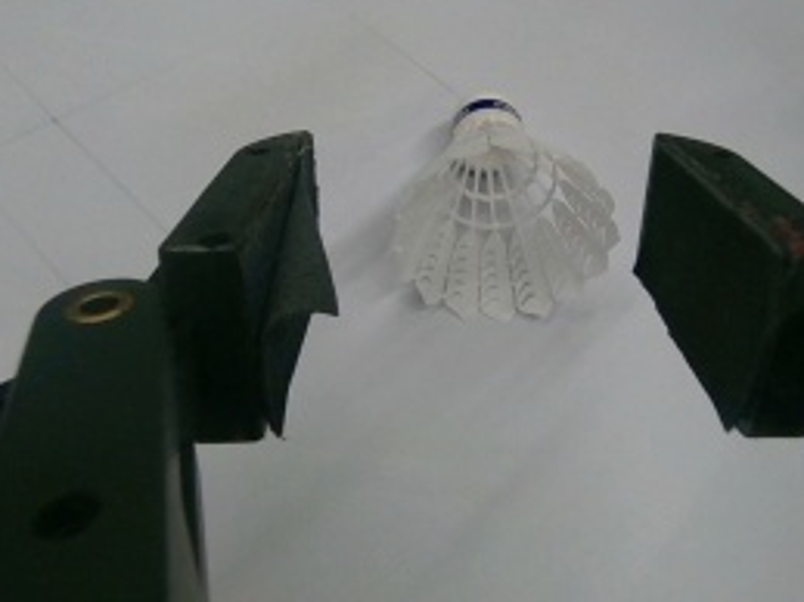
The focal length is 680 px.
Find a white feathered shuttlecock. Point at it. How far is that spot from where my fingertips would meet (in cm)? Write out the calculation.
Where the fingertips would meet: pixel (478, 201), depth ≈ 10.8 cm
White feathered shuttlecock: pixel (504, 237), depth ≈ 22.6 cm
Ahead = object depth - fingertip depth = 22.6 - 10.8 = 11.8 cm
Right of the fingertips ≈ 1.4 cm
Down from the fingertips ≈ 0.7 cm
Distance = √(ahead² + right² + down²) = √(11.8² + 1.4² + 0.7²) = 11.9 cm
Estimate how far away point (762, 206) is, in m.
0.09
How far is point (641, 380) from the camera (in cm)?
20.6
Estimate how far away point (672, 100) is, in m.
0.29
